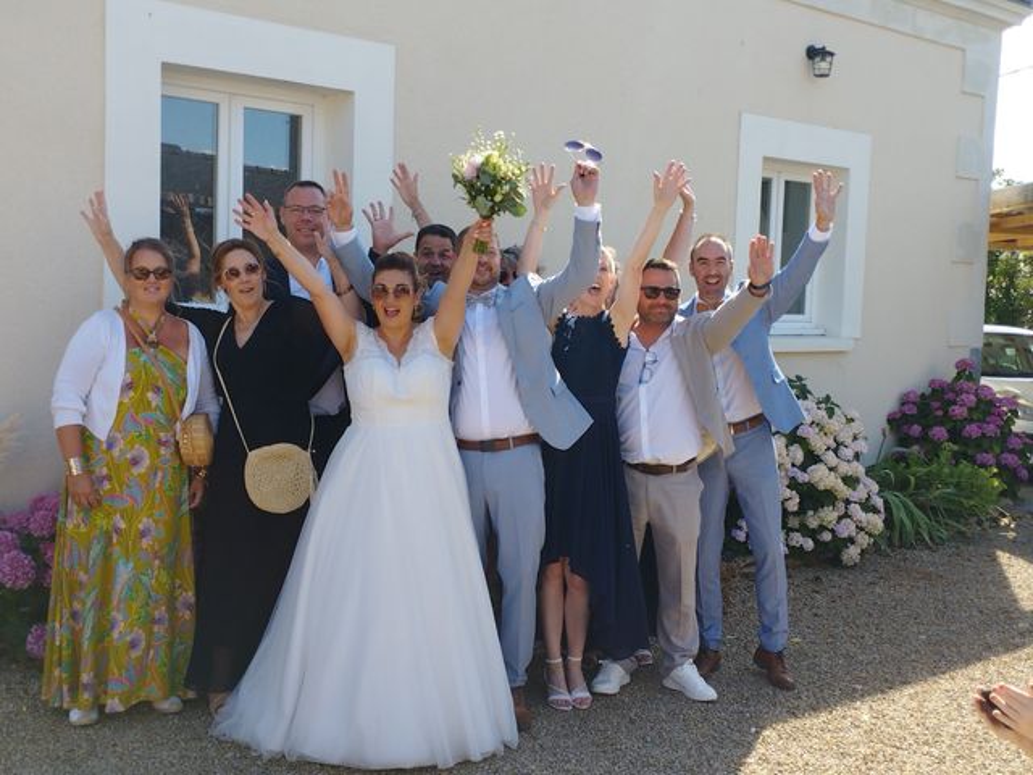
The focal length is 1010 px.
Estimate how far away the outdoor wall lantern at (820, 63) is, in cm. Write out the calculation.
Endpoints: (820, 44), (820, 78)
Real span: about 24.0 cm
Apparent span = 78 - 44 = 34 px
Distance = focal length * real span / apparent span = 1010 * 24.0 / 34 = 712.9 cm
